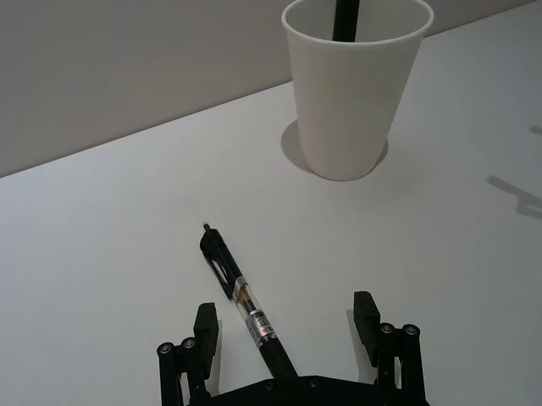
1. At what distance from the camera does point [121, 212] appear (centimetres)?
Approximately 24.3 centimetres
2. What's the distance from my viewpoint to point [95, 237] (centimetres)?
Approximately 22.8 centimetres
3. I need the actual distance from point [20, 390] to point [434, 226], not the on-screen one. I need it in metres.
Approximately 0.258 metres
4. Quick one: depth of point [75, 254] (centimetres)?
Approximately 22.0 centimetres
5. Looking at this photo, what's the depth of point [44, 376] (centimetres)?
Approximately 17.2 centimetres
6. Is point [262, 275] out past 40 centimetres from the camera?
No
